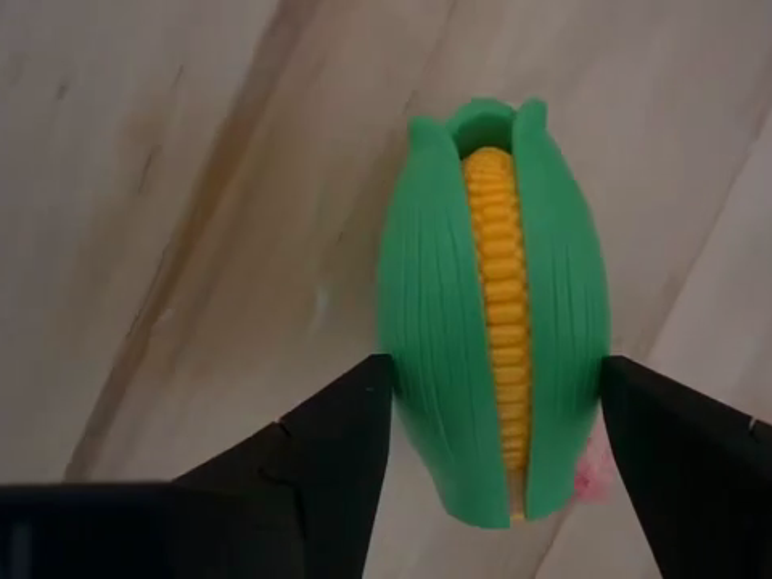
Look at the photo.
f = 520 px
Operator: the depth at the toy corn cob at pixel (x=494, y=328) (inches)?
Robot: 3.8 inches
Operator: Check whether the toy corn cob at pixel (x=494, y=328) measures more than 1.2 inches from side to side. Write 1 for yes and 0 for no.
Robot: 1
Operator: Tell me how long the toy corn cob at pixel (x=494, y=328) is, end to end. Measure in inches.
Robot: 3.5 inches
